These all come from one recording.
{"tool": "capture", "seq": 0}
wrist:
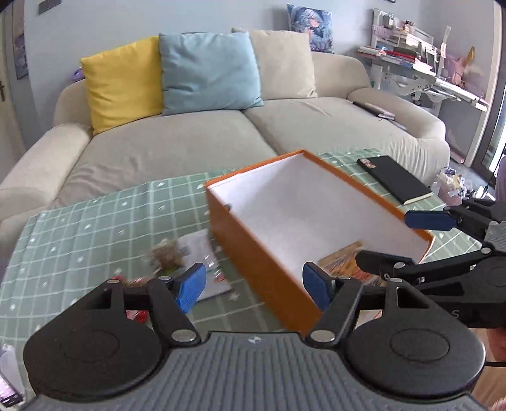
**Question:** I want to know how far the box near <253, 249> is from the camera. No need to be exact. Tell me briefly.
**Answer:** Approximately 28 centimetres.

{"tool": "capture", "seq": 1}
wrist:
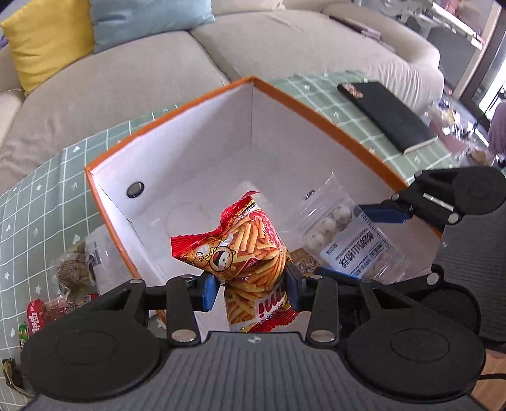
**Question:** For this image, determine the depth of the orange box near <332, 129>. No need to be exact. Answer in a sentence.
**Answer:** Its depth is about 21 centimetres.

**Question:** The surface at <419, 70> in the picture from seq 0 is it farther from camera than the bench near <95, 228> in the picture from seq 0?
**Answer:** yes

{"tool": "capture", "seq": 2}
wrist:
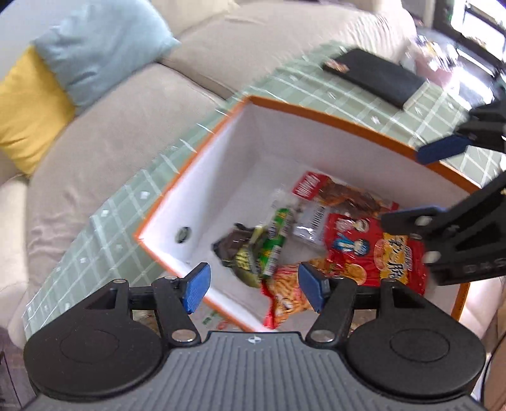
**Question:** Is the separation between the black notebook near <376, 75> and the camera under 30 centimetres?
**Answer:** no

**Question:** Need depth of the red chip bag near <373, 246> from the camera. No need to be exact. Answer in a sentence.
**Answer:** I'd say 21 centimetres.

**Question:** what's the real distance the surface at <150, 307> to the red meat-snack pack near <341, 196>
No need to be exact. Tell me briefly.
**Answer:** Estimated: 24 centimetres.

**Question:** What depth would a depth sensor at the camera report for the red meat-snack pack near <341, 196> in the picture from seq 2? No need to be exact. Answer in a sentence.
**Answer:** It's roughly 26 centimetres from the lens.

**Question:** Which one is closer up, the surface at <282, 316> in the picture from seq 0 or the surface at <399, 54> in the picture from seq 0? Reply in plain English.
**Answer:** Should be the surface at <282, 316> in the picture from seq 0.

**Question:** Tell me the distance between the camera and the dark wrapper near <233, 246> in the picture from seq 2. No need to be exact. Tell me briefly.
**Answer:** Estimated at 27 centimetres.

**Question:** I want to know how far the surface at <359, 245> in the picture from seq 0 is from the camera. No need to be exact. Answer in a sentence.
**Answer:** That's 39 centimetres.

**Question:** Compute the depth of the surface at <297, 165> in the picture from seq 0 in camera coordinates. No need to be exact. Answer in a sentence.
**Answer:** It's 45 centimetres away.

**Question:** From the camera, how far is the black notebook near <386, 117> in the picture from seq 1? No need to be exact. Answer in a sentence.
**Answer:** The depth is 38 centimetres.

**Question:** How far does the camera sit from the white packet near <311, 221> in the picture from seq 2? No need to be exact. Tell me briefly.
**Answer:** 27 centimetres from the camera.

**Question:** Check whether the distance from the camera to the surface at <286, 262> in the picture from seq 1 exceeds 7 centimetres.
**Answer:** yes

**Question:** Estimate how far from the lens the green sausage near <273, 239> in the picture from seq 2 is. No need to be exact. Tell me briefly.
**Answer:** Around 25 centimetres.

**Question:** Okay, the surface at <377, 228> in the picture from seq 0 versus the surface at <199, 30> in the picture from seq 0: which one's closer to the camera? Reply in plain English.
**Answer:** The surface at <377, 228> in the picture from seq 0, I think.

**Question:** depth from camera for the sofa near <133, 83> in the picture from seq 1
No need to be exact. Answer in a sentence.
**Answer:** The camera is 43 centimetres from the sofa near <133, 83> in the picture from seq 1.

